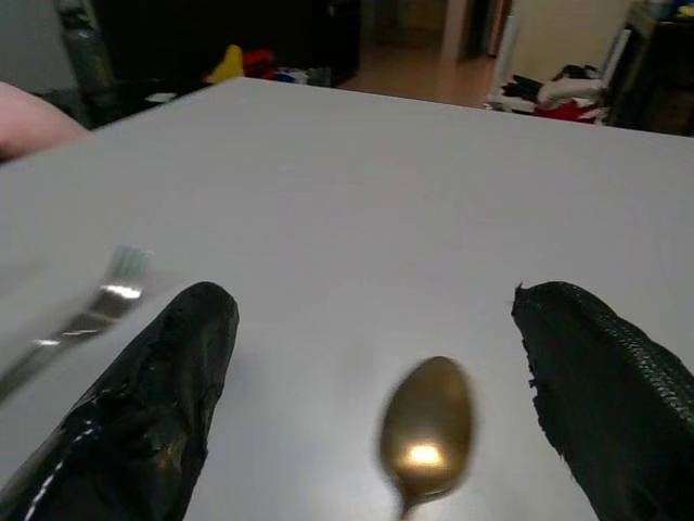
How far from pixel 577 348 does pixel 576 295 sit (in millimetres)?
11

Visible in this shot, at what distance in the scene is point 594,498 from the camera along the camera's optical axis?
0.078m

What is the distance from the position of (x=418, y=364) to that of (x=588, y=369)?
0.436 feet

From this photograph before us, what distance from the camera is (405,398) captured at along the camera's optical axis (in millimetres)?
176

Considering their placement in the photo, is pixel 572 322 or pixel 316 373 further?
pixel 316 373

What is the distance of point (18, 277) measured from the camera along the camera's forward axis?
0.257 m

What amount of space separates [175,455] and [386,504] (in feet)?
0.400

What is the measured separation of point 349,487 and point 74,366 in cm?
14.1

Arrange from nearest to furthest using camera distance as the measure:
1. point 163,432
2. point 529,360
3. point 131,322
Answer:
point 163,432 < point 529,360 < point 131,322

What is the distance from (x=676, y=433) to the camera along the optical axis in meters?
0.063

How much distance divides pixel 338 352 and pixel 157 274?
122 mm

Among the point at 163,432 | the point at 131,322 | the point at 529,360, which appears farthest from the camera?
the point at 131,322

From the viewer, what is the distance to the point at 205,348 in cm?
8.4

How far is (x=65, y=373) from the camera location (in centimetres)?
20.5

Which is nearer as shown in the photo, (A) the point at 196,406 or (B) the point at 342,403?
(A) the point at 196,406

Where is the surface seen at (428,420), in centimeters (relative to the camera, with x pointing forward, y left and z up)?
(17.2, -3.1, -6.3)

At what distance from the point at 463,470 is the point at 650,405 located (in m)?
0.125

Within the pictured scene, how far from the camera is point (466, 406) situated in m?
0.191

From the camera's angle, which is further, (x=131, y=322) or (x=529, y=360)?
(x=131, y=322)

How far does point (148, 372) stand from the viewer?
0.067 meters

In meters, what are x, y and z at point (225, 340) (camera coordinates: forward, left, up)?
(0.096, 0.027, -0.018)

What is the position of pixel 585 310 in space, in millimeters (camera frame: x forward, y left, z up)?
(81, -43, -10)

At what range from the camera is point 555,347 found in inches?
3.41
